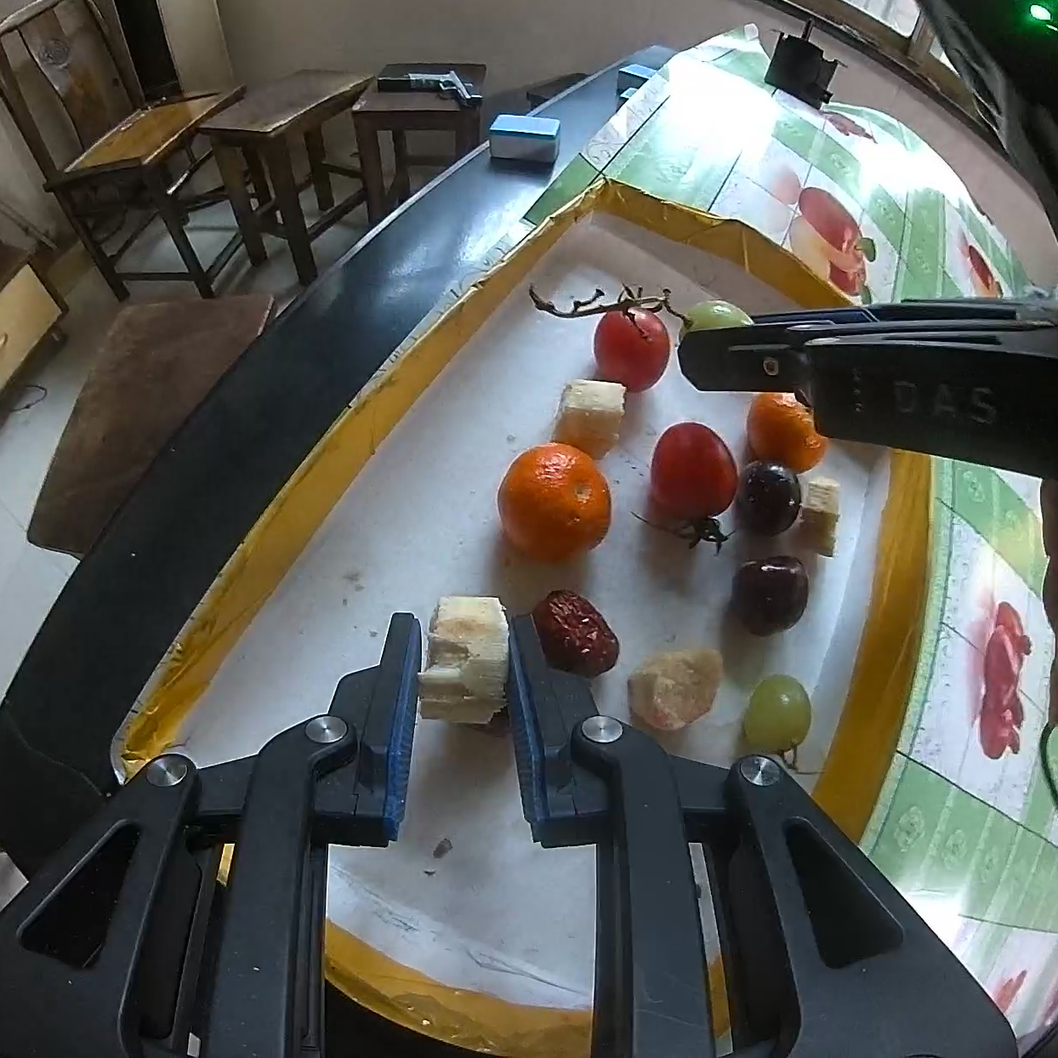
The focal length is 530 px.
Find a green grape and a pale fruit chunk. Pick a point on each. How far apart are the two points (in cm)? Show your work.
Green grape: at (779, 702), depth ≈ 13.8 cm
Pale fruit chunk: at (463, 683), depth ≈ 10.8 cm
Difference in the image plane ≈ 10.5 cm
Depth difference = 13.8 - 10.8 = 3.0 cm
Straight-line distance = √(difference in the image plane² + depth difference²) = √(10.5² + 3.0²) = 10.9 cm
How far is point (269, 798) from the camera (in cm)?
6.2
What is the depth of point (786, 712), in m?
0.135
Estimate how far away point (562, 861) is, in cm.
13.4
